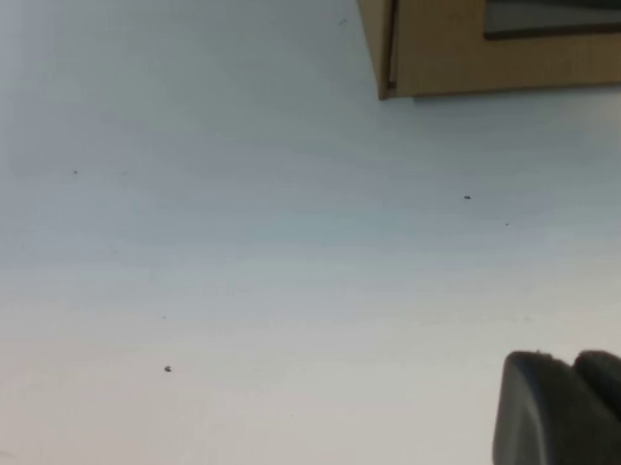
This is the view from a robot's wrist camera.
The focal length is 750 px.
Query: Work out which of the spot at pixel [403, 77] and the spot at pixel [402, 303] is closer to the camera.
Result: the spot at pixel [402, 303]
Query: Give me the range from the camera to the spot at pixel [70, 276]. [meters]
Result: 0.332 m
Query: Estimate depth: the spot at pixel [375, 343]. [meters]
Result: 0.301 m
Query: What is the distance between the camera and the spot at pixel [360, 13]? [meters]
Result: 0.531 m
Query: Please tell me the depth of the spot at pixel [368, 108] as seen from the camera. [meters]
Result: 0.437 m
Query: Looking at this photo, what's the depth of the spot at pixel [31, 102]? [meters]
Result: 0.449 m
